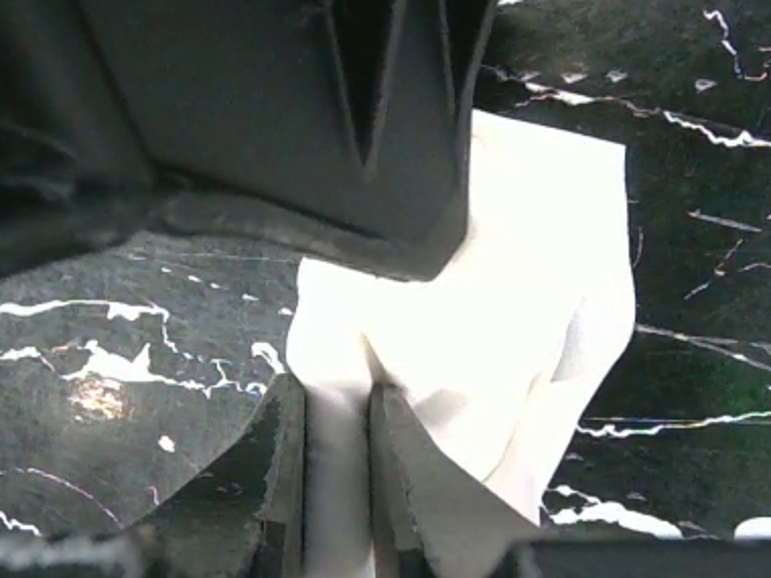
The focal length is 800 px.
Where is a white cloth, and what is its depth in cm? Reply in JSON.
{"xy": [498, 349], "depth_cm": 14.3}
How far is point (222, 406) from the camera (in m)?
0.172
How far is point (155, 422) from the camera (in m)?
0.176
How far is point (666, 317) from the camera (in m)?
0.149
